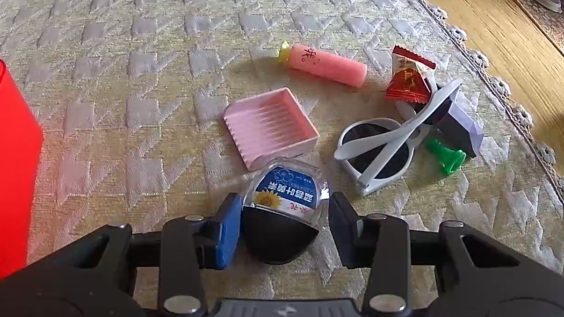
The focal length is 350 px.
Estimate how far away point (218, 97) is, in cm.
21.8
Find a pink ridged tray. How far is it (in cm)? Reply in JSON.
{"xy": [270, 126], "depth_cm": 20.4}
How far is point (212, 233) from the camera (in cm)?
9.6
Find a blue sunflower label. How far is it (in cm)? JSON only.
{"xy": [286, 201], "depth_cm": 13.8}
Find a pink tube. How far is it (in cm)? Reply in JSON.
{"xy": [327, 63], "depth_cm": 22.9}
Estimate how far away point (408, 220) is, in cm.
17.6
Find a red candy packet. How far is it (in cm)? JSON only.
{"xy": [408, 82], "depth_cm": 21.5}
